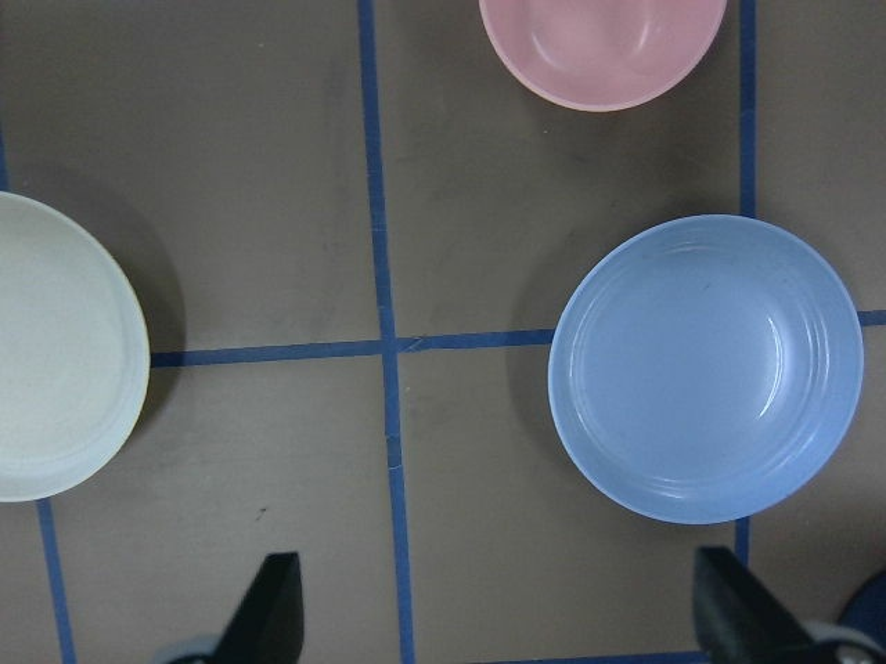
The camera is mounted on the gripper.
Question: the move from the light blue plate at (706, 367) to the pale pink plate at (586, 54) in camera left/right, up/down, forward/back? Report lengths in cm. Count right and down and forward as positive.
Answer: -8.6, -19.6, -2.9

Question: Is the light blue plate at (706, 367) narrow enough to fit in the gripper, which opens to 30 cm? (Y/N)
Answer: Y

